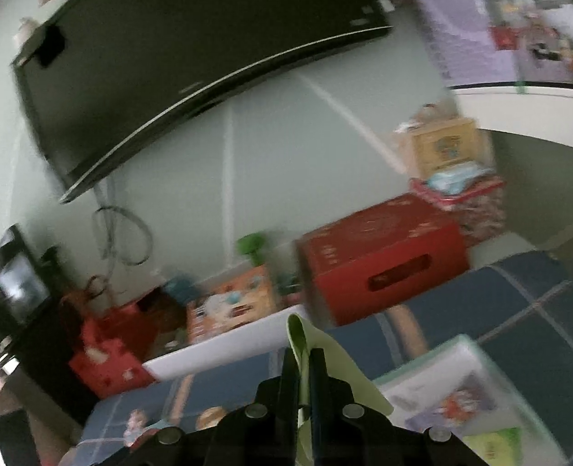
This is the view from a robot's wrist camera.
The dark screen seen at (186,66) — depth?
Roughly 473 mm from the viewpoint.
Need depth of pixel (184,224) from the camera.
Approximately 756 mm.
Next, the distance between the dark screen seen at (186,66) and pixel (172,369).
That's roughly 648 mm.
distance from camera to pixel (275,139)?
It's roughly 691 mm from the lens.
